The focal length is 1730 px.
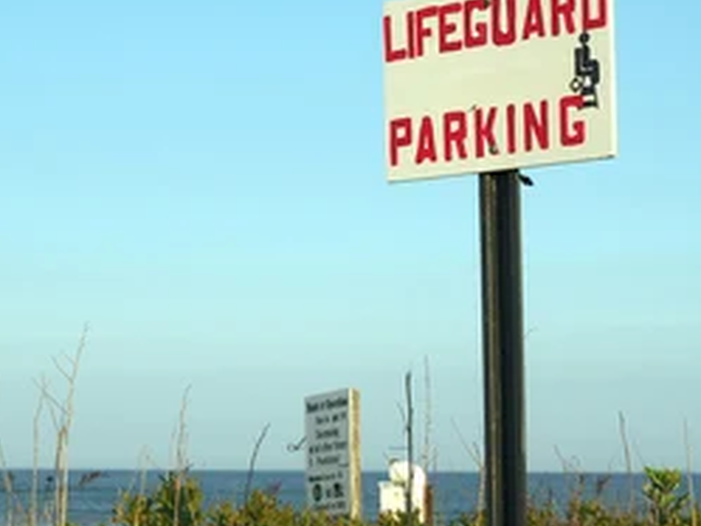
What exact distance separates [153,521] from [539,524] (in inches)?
57.0

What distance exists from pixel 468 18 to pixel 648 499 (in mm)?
1414

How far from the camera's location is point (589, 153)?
3.87 meters

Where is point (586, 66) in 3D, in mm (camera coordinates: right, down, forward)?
(522, -434, 3902)

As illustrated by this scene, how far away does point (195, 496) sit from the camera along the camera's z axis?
21.1ft

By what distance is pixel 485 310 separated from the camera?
13.5 ft

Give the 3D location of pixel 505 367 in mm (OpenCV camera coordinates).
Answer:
(363, 246, 4080)

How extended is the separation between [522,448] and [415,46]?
3.21 feet

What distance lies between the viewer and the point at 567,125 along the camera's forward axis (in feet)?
12.8

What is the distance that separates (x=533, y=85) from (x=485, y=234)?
38 centimetres

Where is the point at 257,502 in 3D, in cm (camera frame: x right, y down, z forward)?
(-39, 101, 727)

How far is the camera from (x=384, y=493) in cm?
998

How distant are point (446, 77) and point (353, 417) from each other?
5469 mm

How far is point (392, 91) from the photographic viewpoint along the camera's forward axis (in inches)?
163

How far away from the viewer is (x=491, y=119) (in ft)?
13.2

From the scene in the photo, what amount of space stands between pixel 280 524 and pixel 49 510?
203cm

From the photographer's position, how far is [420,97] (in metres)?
4.11

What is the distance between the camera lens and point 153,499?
22.1 feet
